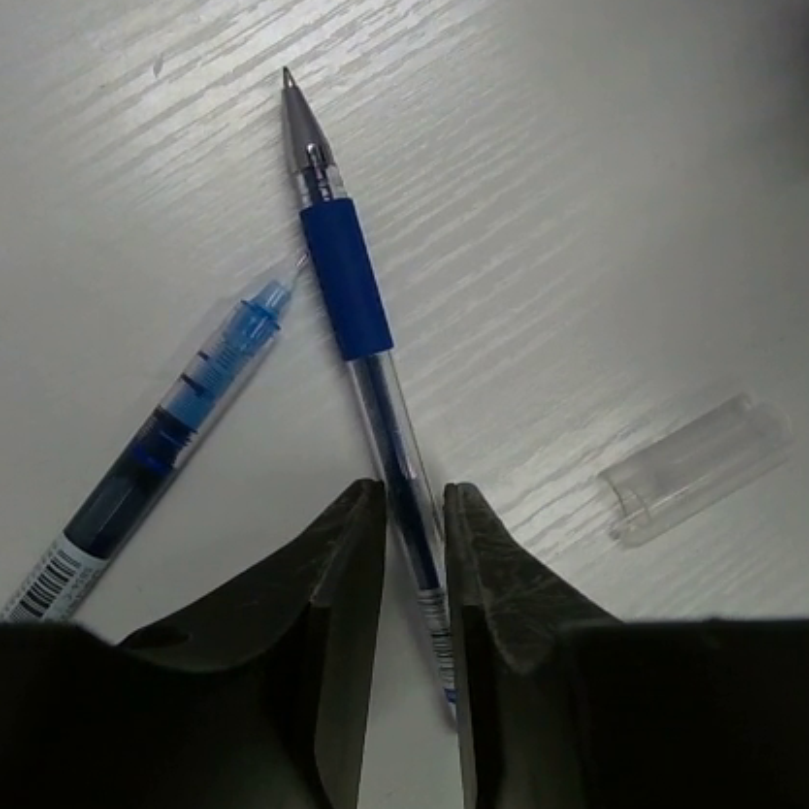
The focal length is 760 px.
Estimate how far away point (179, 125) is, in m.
0.14
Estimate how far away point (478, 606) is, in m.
0.08
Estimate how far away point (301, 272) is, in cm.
14.3
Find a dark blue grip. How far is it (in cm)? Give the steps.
Location: (330, 222)
Endpoints: (324, 202), (367, 355)
Span in pixels = sqrt((367 - 324)^2 + (355 - 202)^2) = 159 px
Real span: about 2.9 cm
Depth = focal length * real span / span in pixels = 760 * 2.9 / 159 = 13.9 cm
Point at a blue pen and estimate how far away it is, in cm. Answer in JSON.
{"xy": [210, 383], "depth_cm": 13.6}
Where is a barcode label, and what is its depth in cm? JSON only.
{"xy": [64, 577], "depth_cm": 13.2}
